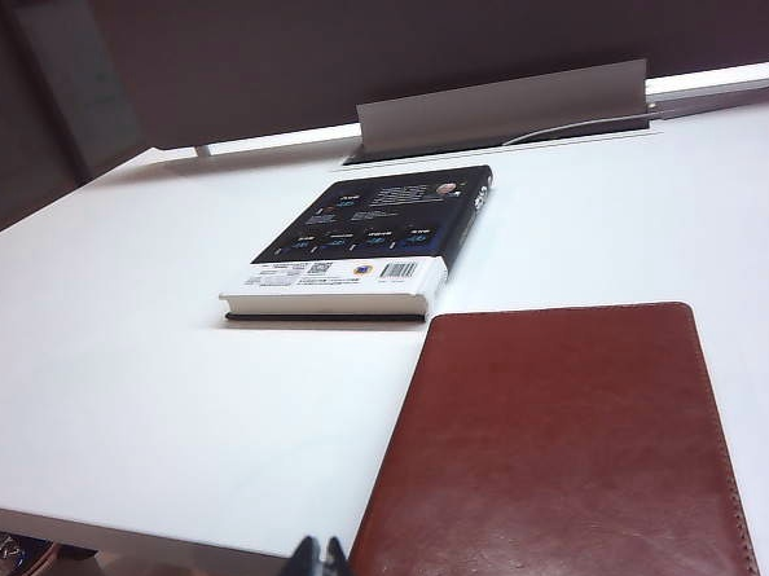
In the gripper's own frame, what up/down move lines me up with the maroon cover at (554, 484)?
down: 10.9 centimeters
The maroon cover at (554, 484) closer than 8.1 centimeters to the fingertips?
nope
